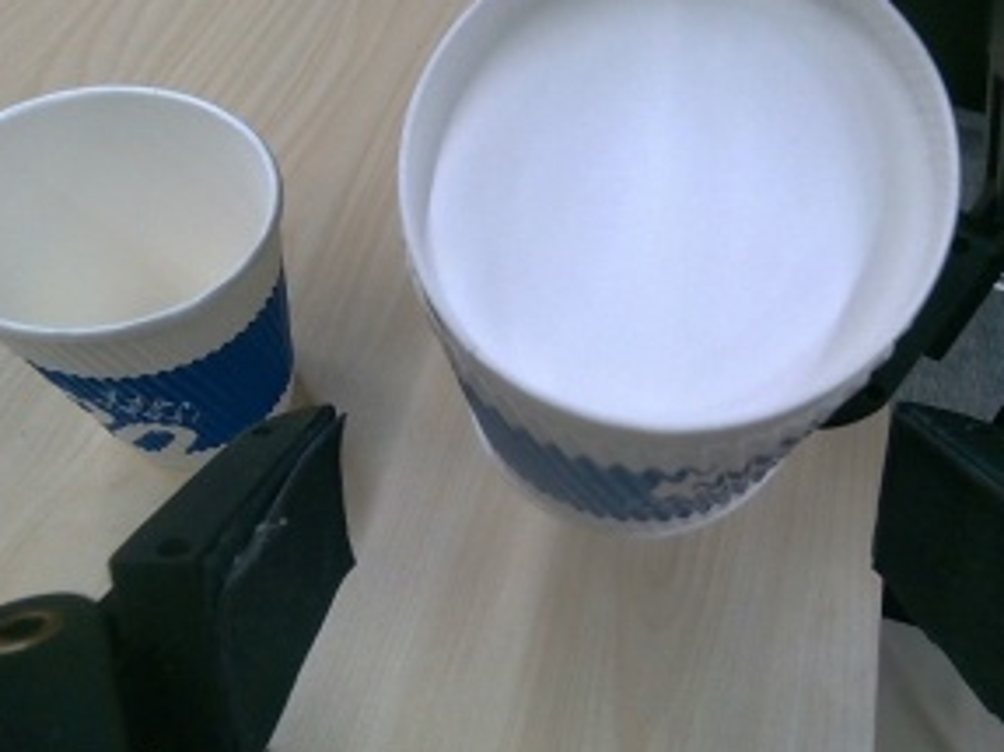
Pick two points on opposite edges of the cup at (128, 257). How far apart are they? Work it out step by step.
Physical span ≈ 7.7 cm
Edge pixels: (39, 371), (237, 121)
Span in the image = √((237 - 39)² + (371 - 121)²) = 319 px
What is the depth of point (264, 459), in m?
0.096
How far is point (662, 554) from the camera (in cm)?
24.7
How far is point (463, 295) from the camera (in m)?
0.076
